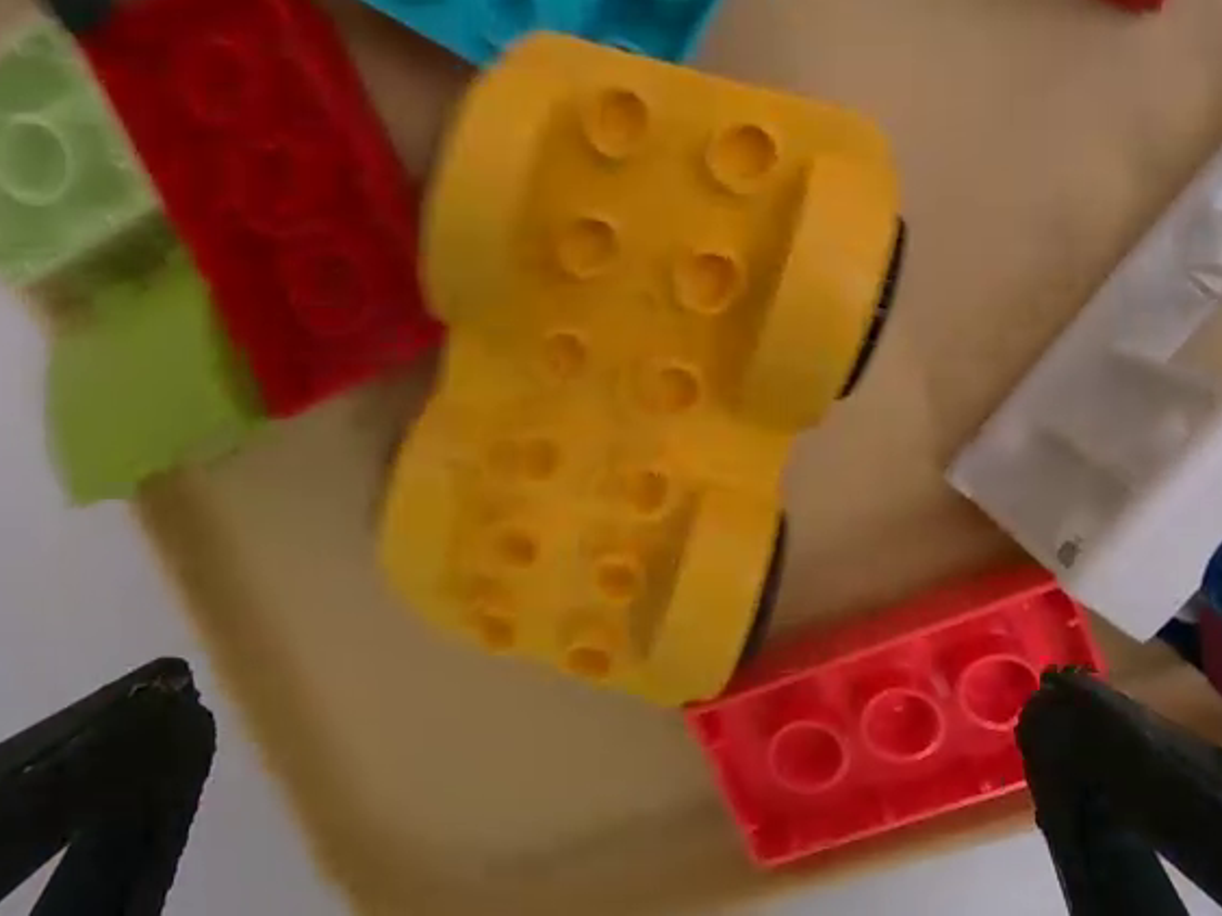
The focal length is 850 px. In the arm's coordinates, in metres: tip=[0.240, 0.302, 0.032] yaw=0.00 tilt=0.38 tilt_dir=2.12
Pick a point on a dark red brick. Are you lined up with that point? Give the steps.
Dark red brick: pixel (263, 168)
Spot straight below the gripper: (652, 614)
Offset right in the picture ≈ -0.060 m
Offset up in the picture ≈ 0.065 m
Picture right, in the arm's axes = (cos(yaw), sin(yaw)) = (cos(0.00), sin(0.00)) = (1.000, 0.000)
Picture up, in the arm's axes = (-sin(yaw), cos(yaw)) = (0.000, 1.000)
Move = offset right × picture right + offset up × picture up = -0.060 × (1.000, 0.000) + 0.065 × (0.000, 1.000) = (-0.060, 0.065) m
Target = tip + move = (0.240, 0.302) + (-0.060, 0.065) = (0.180, 0.367) m
Distance to move = √((-0.060)² + 0.065²) = 0.088 m
Lined up (within 0.02 m)? 0.088 ≥ 0.02, so no
